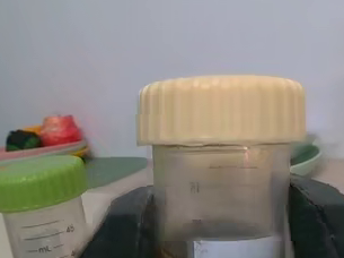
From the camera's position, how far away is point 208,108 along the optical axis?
8.2cm

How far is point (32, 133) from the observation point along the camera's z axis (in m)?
0.747

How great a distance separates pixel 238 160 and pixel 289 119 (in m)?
0.013

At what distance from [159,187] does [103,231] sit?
1.8cm

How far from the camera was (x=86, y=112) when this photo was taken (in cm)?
79.9

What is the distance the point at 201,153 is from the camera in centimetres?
8.4

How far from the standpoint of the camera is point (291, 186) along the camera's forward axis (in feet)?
0.303

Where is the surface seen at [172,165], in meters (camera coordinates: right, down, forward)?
(0.000, 0.007, 0.088)

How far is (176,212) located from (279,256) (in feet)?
0.072

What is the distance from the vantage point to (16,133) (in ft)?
2.453

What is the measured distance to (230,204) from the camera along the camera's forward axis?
0.085m

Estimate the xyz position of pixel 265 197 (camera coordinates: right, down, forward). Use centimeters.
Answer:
(1.8, 1.3, 8.6)

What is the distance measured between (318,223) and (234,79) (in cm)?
3.0

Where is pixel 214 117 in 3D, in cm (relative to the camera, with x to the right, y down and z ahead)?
(0.8, -0.2, 8.2)

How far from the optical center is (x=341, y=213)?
0.077 m

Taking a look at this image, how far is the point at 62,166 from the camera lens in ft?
0.475

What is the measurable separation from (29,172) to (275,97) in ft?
0.296

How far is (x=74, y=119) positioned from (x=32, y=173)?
26.97 inches
